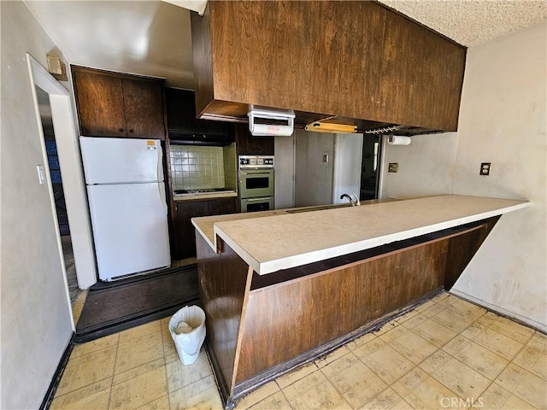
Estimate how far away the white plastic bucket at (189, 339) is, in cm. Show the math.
Opposite edges: (187, 306), (187, 365)
Physical span ≈ 39.9 cm
Span in pixels = 365 - 306 = 59 px
Focal length ≈ 240 px
Depth = focal length * physical span / span in pixels = 240 * 39.9 / 59 = 162.3 cm
